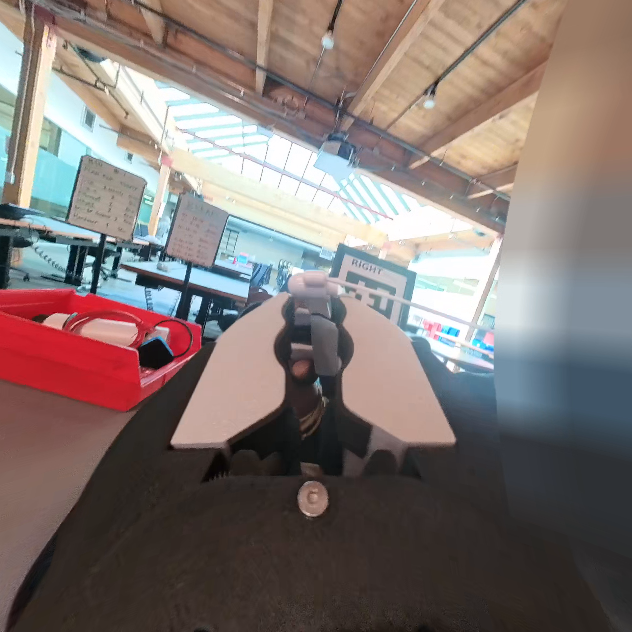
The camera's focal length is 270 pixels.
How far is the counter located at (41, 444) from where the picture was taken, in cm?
29.8 cm
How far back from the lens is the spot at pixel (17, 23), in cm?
378.1 cm
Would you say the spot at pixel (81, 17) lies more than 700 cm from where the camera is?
No
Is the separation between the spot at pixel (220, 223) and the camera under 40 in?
No
